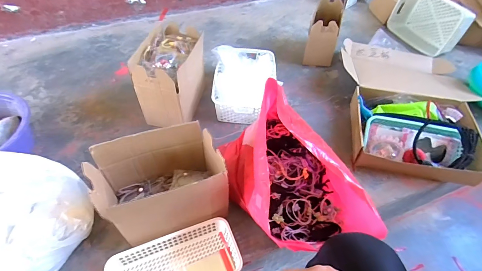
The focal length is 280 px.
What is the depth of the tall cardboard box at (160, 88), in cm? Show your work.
Opposite edges: (160, 21), (160, 127)
Actual size: about 32.5 cm
Size in the image = 127 - 21 = 106 px
Depth = focal length * actual size / size in the image = 280 * 32.5 / 106 = 85.8 cm
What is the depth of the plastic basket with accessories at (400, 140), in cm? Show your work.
Opposite edges: (364, 133), (463, 147)
Actual size: about 27.3 cm
Size in the image = sqrt((463 - 364)^2 + (147 - 133)^2) = 100 px
Depth = focal length * actual size / size in the image = 280 * 27.3 / 100 = 76.4 cm
